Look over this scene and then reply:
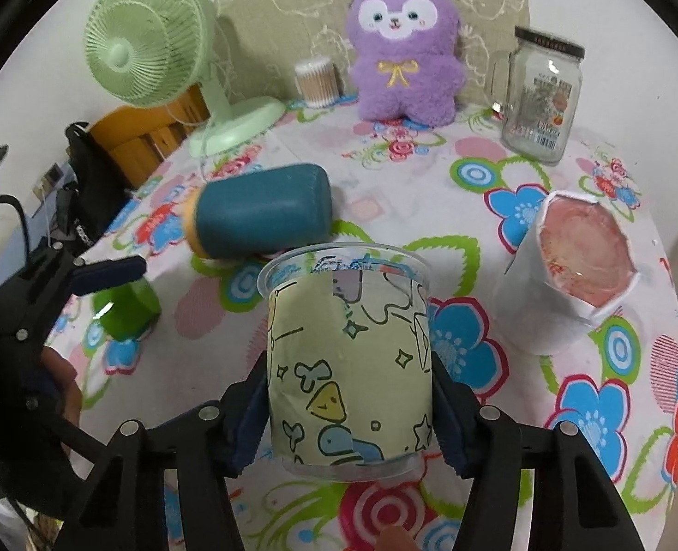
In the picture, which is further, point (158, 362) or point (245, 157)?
point (245, 157)

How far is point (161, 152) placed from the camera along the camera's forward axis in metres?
0.605

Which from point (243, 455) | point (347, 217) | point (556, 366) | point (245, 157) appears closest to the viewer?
point (243, 455)

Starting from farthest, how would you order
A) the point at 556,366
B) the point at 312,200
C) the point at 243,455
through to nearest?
the point at 312,200, the point at 556,366, the point at 243,455

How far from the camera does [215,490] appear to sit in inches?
1.79

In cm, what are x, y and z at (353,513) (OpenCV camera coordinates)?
(0.6, 12.4, 11.0)

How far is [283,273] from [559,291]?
0.359 feet

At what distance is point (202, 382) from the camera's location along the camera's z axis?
0.558 ft

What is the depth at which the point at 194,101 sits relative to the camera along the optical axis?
17.01 inches

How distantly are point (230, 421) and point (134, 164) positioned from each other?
3.153 feet

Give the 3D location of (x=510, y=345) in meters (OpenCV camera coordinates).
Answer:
(0.102, 0.041, 0.144)

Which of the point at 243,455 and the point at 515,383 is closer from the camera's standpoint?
the point at 243,455

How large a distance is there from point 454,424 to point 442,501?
0.273 ft

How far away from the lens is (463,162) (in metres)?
0.244

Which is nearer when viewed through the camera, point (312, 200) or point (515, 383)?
point (515, 383)

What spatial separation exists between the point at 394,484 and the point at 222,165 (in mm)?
382

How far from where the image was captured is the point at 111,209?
2.313ft

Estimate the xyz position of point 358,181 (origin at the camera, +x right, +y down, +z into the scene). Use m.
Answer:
(0.018, -0.087, 0.253)

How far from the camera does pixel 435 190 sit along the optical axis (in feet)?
0.747

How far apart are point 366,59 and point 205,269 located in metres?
0.287

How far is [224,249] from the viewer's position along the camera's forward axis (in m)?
0.204

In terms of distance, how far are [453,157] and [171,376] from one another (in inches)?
12.48

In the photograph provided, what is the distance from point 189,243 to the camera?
0.650ft
